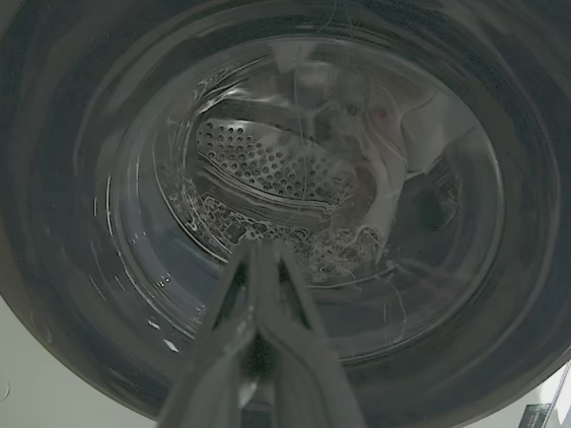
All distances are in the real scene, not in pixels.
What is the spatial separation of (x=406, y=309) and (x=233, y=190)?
0.175 metres

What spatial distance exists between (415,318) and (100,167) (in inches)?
10.93

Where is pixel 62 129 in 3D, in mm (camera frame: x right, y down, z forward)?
(-141, -54, 306)

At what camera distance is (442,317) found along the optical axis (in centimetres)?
40.7

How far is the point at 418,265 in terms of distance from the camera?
0.398 m

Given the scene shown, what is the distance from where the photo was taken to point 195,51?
30.2 centimetres

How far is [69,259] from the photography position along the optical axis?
0.358m

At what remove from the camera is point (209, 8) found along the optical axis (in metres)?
0.281

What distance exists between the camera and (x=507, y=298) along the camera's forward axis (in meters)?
0.371

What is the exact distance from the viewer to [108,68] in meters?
0.288

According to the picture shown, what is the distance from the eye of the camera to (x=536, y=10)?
277 mm

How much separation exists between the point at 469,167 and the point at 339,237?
115 millimetres

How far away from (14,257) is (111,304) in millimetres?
83

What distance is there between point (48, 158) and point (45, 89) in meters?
0.048

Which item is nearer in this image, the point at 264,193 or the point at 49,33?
the point at 49,33

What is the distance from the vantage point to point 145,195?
36.7 cm

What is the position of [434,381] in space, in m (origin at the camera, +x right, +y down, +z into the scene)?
(0.128, 0.145, 0.425)

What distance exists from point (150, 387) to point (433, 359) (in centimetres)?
24.5

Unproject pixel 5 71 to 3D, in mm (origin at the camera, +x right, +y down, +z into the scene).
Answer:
(-167, -85, 286)

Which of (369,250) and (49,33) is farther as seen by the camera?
(369,250)
